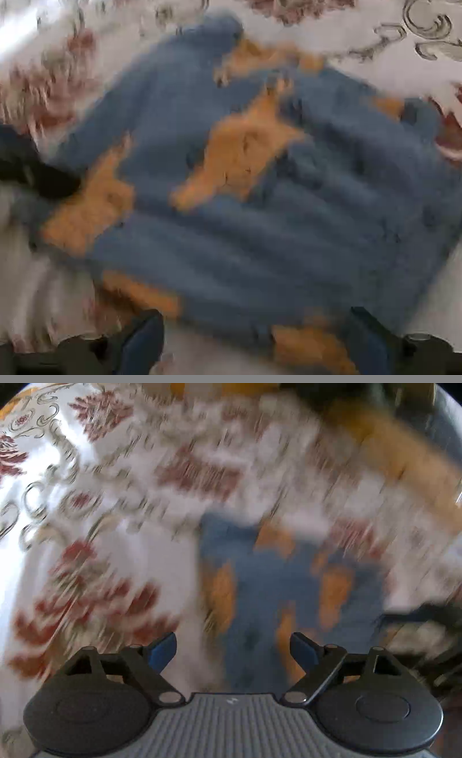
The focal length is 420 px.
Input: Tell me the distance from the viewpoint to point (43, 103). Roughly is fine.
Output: The camera is separated from point (43, 103) by 33 centimeters.
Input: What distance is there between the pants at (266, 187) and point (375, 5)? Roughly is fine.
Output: From the pants at (266, 187) to point (375, 5) it is 27 centimeters.
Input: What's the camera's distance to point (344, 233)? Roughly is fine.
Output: The distance between the camera and point (344, 233) comes out to 18 centimeters.
